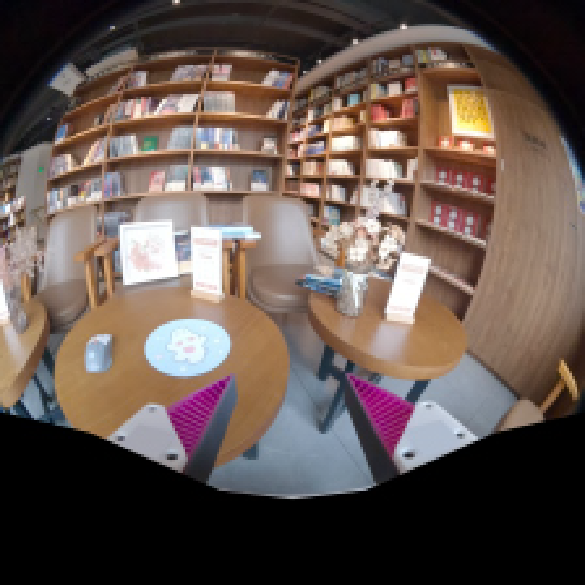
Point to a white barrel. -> This photo doesn't show any white barrel.
Give a pixel on a round wooden table, and its distance along the optical axis in cm. -> column 144, row 387, 32 cm
Where in the image can you see a white sign? -> column 408, row 283
